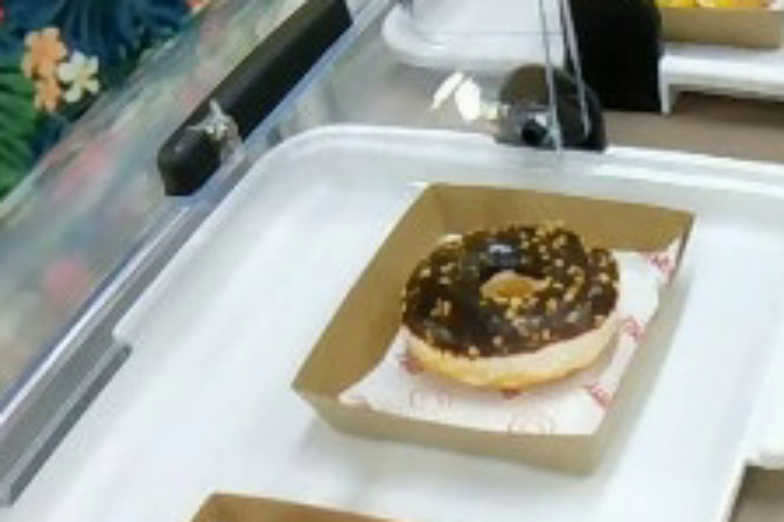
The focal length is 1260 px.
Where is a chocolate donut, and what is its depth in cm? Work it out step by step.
Location: (509, 303)
Edges: (404, 306), (617, 306)
Span in the image = 617 − 404 = 213 px
Actual span ≈ 9.0 cm
Depth = focal length × actual span / span in the image = 1260 × 9.0 / 213 = 53.2 cm
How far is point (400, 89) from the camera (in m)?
0.714
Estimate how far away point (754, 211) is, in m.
0.576
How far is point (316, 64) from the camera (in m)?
0.361
